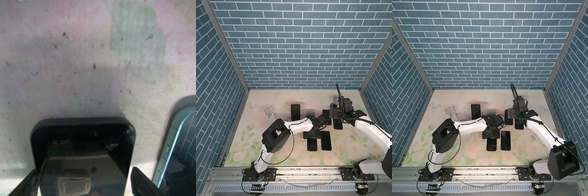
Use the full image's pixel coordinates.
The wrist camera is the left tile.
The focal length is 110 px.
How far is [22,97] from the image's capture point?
0.217 feet

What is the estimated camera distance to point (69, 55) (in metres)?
0.065

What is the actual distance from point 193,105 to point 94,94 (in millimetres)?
75

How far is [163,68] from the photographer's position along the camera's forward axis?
0.257 ft

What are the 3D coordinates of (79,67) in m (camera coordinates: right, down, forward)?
(-0.011, -0.016, 0.068)

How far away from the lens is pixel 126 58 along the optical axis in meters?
0.072

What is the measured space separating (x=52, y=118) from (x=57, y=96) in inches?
0.58

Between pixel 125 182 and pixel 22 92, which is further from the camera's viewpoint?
pixel 125 182

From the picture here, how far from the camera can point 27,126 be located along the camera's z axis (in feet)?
0.237

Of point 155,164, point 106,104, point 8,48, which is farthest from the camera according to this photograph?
point 155,164

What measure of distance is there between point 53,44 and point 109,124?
0.056 meters

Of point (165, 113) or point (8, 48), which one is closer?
point (8, 48)

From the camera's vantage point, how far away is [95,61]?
6.9cm

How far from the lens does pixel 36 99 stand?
6.8 cm

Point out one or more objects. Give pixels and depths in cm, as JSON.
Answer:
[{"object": "black phone", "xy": [83, 150], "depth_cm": 7.8}]

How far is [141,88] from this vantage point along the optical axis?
0.080 m

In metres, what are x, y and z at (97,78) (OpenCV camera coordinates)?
(-0.001, -0.011, 0.072)

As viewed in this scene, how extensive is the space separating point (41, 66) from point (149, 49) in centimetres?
6.4
